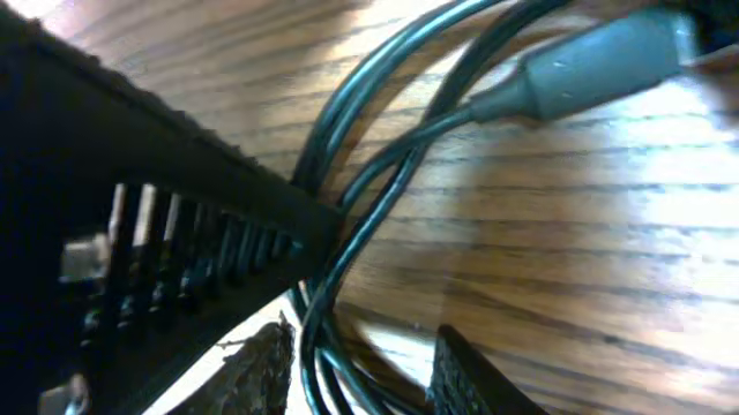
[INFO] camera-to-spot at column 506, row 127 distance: 8.6 cm
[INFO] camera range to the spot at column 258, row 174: 6.8 cm
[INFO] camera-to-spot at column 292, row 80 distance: 10.7 cm
